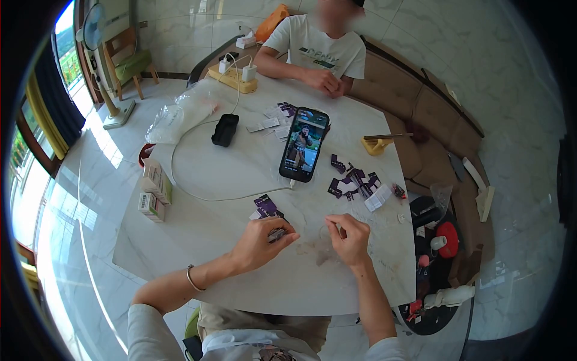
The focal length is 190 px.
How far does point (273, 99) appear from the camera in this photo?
23.52 inches

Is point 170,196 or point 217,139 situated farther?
point 217,139

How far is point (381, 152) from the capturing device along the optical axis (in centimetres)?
60.1

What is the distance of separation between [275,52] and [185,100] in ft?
1.44

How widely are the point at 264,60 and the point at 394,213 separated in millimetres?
741

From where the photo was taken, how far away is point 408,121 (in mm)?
1514

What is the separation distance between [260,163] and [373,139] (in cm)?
40.5

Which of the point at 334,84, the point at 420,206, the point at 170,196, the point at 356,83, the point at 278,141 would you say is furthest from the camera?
the point at 420,206

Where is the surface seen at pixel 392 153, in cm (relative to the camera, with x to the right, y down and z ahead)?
(38.5, -10.5, 62.1)

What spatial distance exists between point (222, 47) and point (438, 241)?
6.981 ft

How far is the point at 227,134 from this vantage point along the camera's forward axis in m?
0.46

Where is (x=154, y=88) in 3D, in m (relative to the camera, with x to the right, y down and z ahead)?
(-1.727, -1.169, 1.620)

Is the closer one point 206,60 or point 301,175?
point 301,175

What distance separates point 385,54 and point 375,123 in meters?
1.33

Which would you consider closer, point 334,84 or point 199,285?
point 199,285

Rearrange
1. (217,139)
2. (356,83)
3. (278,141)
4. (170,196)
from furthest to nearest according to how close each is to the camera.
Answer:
(356,83)
(278,141)
(217,139)
(170,196)

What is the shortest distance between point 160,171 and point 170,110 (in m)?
0.26

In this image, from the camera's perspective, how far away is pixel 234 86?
56.6 cm

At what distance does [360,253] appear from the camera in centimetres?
31.4

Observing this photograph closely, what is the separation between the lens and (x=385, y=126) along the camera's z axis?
2.346 feet

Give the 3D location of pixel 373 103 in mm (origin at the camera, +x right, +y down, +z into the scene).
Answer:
(703, -667, 1376)

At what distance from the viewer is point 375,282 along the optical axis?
325 mm

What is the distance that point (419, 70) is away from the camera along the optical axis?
135.0 centimetres
